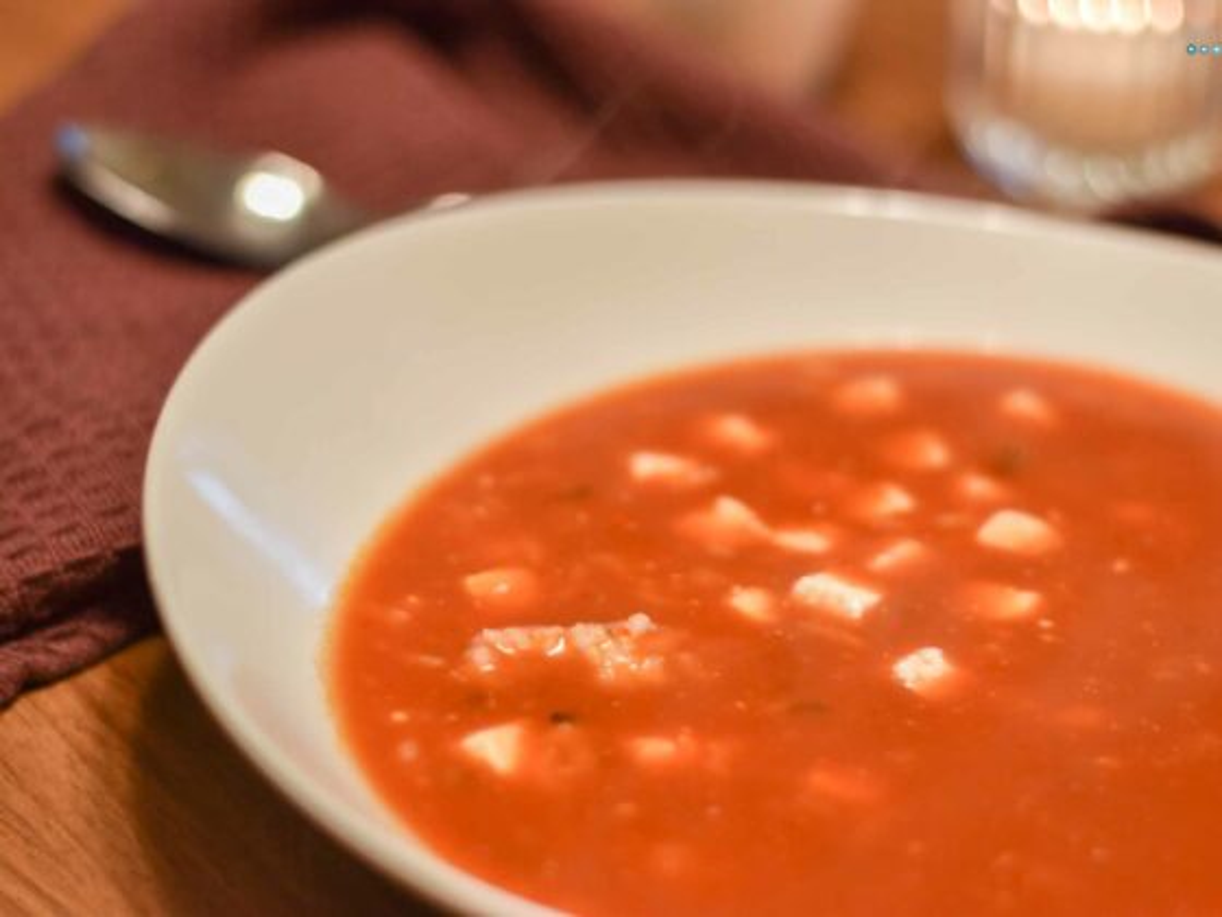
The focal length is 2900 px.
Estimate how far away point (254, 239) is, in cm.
64.5
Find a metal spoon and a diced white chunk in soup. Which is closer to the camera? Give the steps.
Metal spoon: pixel (212, 195), depth ~ 65.2 cm
Diced white chunk in soup: pixel (570, 642), depth ~ 51.7 cm
Compare the depths: 51.7 < 65.2
Closer to the camera: diced white chunk in soup
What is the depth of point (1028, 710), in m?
0.507
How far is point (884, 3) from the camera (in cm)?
87.6
